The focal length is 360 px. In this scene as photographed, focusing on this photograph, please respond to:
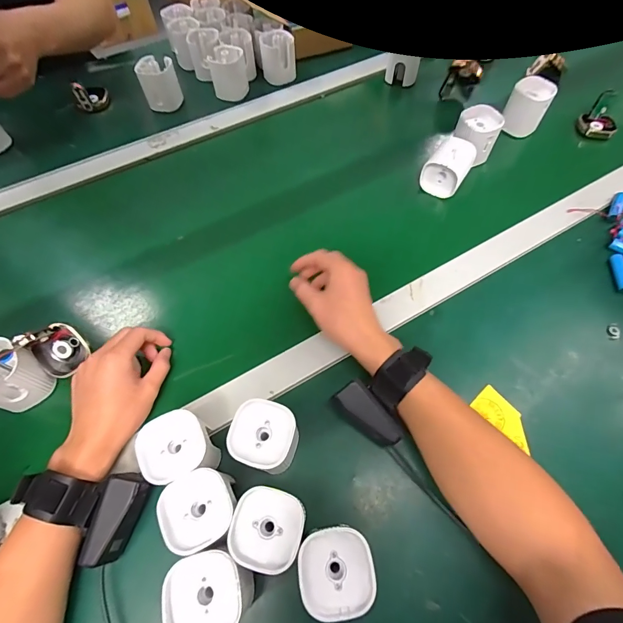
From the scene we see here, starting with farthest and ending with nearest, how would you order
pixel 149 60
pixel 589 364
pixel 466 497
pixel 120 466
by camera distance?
pixel 149 60 → pixel 589 364 → pixel 120 466 → pixel 466 497

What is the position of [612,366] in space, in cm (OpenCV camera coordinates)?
(33.8, 6.2, 40.5)

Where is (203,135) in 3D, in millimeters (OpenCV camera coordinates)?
(-184, -299, 613)

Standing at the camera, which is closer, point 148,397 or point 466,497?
point 466,497

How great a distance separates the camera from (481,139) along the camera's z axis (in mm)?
529

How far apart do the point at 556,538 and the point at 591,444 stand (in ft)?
0.541

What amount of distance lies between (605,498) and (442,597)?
18.5 centimetres

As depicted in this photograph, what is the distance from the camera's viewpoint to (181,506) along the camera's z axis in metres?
0.289

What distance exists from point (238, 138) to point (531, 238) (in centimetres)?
48.7

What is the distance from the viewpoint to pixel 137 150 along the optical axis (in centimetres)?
58.5

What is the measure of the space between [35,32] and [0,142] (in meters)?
0.177

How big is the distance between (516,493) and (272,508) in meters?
0.193

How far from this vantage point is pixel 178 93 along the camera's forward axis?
629 millimetres

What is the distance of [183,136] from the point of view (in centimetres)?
61.1

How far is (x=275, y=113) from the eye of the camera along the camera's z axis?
0.649 metres

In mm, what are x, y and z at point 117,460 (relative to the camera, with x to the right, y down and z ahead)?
(-187, 144, 347)

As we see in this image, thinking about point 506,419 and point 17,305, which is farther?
point 17,305

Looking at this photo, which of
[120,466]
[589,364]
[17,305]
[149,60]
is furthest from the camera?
[149,60]

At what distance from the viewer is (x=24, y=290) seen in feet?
1.596

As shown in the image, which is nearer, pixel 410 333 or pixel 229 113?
pixel 410 333

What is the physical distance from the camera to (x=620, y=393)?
391 millimetres

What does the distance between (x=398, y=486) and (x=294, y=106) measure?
63.7 centimetres

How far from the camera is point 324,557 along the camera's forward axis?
27.1 centimetres
